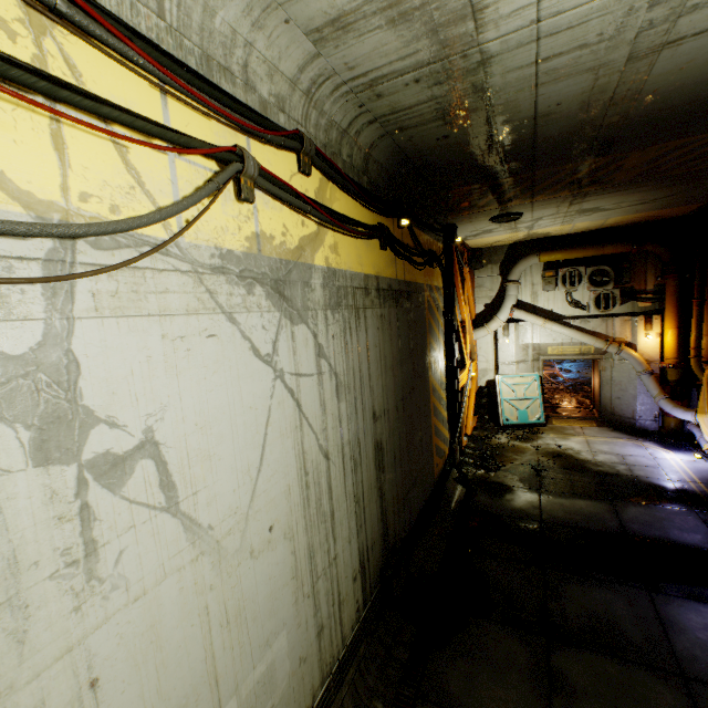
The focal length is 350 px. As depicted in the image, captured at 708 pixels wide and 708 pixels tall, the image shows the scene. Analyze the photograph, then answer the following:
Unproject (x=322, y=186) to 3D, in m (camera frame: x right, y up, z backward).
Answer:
(-0.35, 1.87, -3.95)

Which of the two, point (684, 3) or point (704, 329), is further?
point (704, 329)

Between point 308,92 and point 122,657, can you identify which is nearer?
point 122,657

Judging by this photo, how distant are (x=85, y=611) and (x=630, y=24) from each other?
19.1 feet

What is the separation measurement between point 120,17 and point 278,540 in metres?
3.79

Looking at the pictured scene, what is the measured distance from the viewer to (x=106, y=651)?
1874 mm

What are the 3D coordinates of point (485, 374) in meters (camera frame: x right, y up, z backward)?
(5.58, -0.87, -15.07)

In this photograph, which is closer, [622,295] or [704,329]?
[704,329]

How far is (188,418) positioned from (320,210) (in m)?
2.48

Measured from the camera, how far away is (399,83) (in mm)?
3676

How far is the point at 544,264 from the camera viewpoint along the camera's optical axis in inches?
535

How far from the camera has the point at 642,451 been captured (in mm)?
10828

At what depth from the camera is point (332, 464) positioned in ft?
13.2

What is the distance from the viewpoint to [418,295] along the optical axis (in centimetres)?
726

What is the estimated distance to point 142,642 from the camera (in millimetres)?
2041

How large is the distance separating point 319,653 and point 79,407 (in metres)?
3.57

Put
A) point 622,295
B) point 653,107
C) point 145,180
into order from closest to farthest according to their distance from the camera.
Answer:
point 145,180 → point 653,107 → point 622,295

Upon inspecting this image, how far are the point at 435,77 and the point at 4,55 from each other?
354 cm

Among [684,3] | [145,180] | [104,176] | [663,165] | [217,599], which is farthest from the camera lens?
[663,165]

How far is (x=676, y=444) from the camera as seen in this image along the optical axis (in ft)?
36.7

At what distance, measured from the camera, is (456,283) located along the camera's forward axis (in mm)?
11727

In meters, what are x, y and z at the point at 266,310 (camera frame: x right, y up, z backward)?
(-0.76, 0.38, -3.06)

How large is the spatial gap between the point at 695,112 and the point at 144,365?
720 cm
